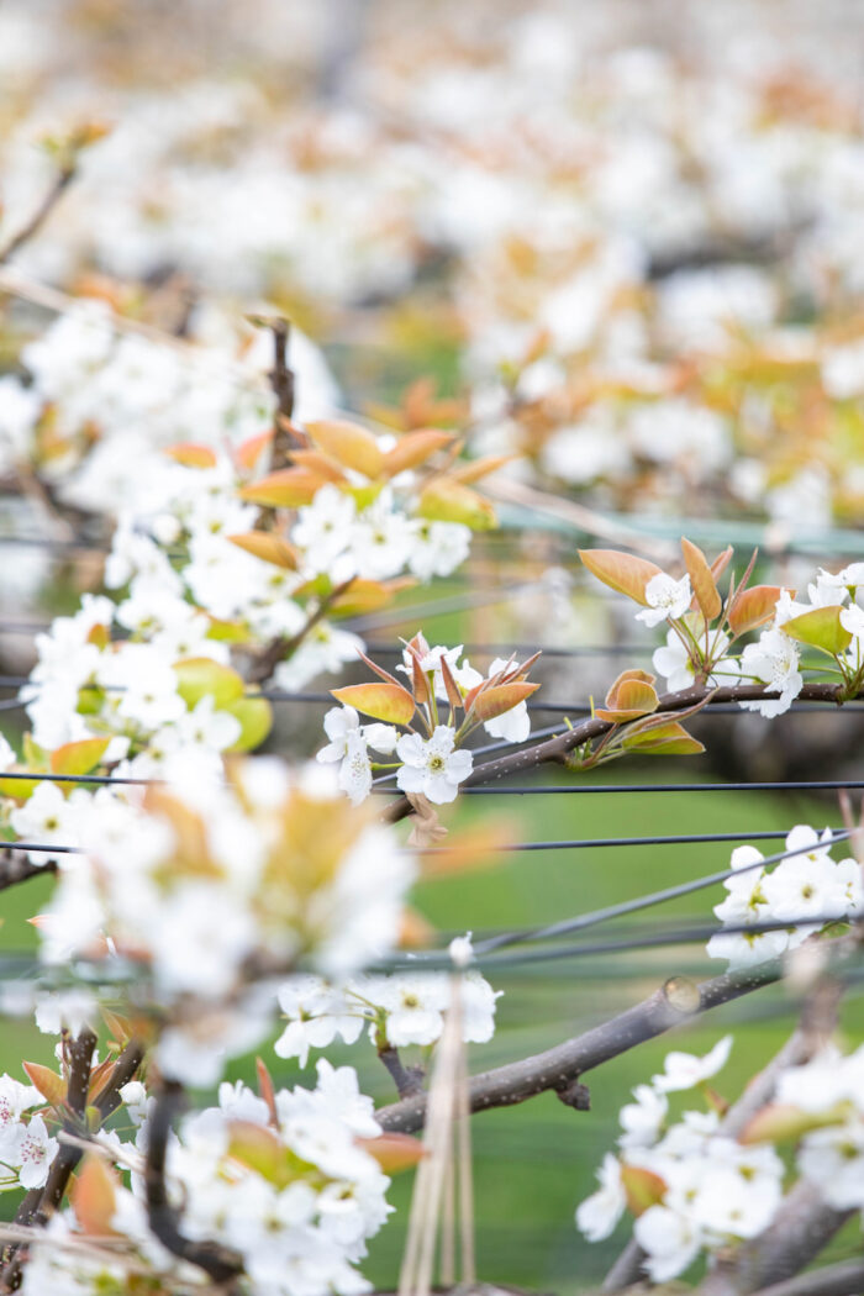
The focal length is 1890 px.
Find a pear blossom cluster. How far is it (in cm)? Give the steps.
Location: (226, 897)
Edge pixels: (40, 933), (412, 860)
Size in pixels = sqrt((412 - 40)**2 + (933 - 860)**2) = 379 px
True size ~ 13.0 cm
Depth = focal length * true size / size in pixels = 1890 * 13.0 / 379 = 64.8 cm
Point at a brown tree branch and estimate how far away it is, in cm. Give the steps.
Location: (590, 1046)
Edge pixels: (384, 1128), (838, 941)
Size in pixels = sqrt((838 - 384)**2 + (1128 - 941)**2) = 491 px
True size ~ 22.9 cm
Depth = focal length * true size / size in pixels = 1890 * 22.9 / 491 = 88.1 cm
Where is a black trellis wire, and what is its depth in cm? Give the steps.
Location: (642, 901)
Edge pixels: (475, 953), (852, 833)
Size in pixels = sqrt((852 - 475)**2 + (953 - 833)**2) = 396 px
True size ~ 17.0 cm
Depth = focal length * true size / size in pixels = 1890 * 17.0 / 396 = 81.1 cm
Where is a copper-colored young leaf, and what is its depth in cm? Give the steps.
Location: (788, 1122)
Edge pixels: (738, 1134), (847, 1112)
Size in pixels = sqrt((847 - 738)**2 + (1134 - 1112)**2) = 111 px
True size ~ 4.2 cm
Depth = focal length * true size / size in pixels = 1890 * 4.2 / 111 = 71.5 cm
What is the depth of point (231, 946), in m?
0.635
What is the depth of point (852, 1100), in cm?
71.1
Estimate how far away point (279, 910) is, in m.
0.646
